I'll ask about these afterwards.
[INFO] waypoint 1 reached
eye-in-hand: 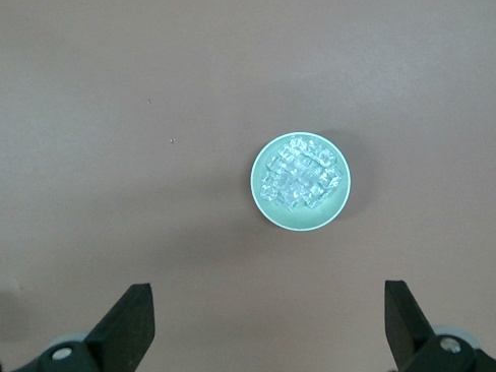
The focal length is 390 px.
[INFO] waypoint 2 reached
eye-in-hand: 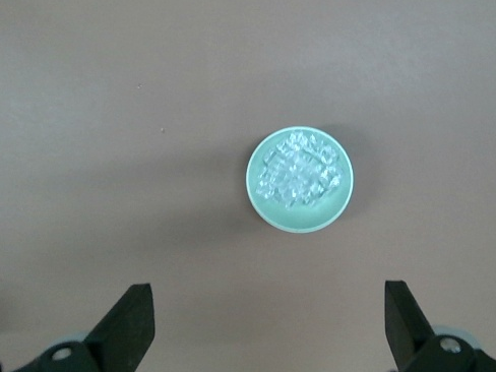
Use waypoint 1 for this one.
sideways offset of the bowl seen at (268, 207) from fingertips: 22mm to the left.
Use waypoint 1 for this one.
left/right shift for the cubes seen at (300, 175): 22mm to the right.
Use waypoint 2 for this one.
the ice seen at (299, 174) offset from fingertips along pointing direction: 354mm.
